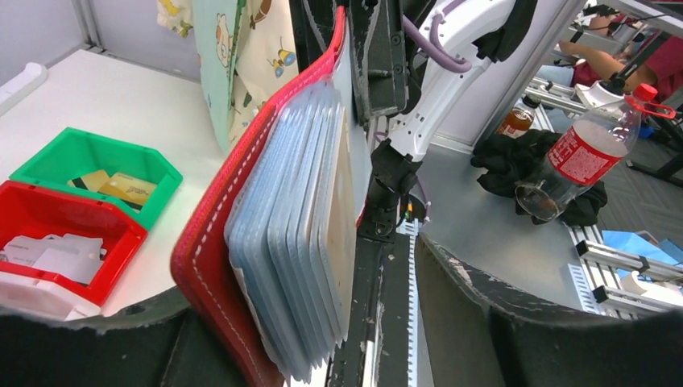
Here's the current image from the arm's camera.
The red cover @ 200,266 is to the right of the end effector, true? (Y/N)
N
